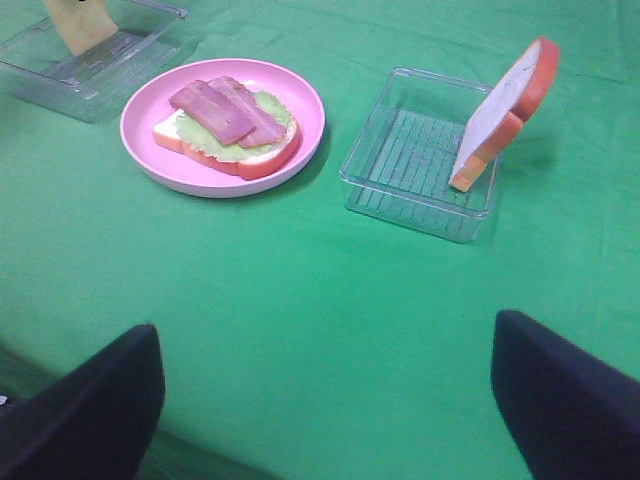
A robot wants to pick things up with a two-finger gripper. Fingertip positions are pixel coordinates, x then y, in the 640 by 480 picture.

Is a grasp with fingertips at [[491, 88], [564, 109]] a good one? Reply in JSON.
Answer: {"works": true}

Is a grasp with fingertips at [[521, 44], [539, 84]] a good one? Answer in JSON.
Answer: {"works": false, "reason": "finger_hits_object"}

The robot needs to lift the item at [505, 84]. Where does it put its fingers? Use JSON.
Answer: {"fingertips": [[487, 75], [574, 88]]}

